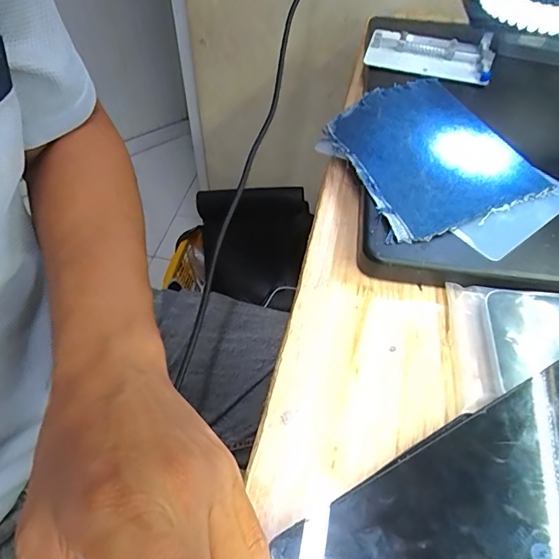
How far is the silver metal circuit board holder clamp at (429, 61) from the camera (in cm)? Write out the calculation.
Endpoints: (369, 42), (493, 60)
Real size: about 12.6 cm
Size in pixels = sqrt((493 - 369)^2 + (60 - 42)^2) = 125 px
Focal length: about 440 px
Distance from the camera = focal length * real size / size in pixels = 440 * 12.6 / 125 = 44.4 cm
